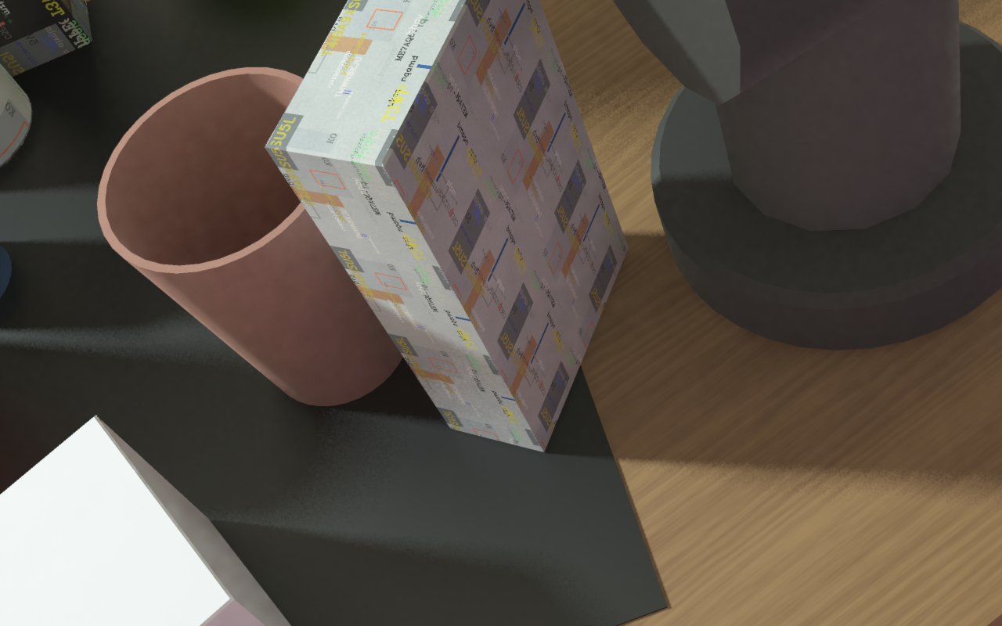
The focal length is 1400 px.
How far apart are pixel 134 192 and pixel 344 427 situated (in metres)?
0.119

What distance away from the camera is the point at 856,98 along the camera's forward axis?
0.422 m

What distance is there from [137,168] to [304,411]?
0.379 ft

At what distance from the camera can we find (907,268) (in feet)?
1.519

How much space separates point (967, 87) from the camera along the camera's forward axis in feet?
1.625

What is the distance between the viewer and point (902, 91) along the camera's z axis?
0.426 metres

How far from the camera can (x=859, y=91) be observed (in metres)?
0.419

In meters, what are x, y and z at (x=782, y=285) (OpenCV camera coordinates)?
(0.095, -0.009, 0.473)

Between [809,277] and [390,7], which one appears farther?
[809,277]

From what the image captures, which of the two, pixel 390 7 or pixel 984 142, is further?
pixel 984 142

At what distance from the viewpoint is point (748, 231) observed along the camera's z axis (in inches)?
19.23

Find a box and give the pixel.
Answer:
(459, 200)

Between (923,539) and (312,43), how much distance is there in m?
0.363

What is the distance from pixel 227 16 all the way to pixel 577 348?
0.927 ft

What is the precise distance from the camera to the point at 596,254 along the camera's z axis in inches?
20.18

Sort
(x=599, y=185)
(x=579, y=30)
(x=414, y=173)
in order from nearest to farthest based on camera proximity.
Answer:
(x=414, y=173) → (x=599, y=185) → (x=579, y=30)

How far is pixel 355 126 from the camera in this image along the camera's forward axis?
0.377 metres

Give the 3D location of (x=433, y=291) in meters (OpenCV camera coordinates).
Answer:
(-0.020, -0.006, 0.422)
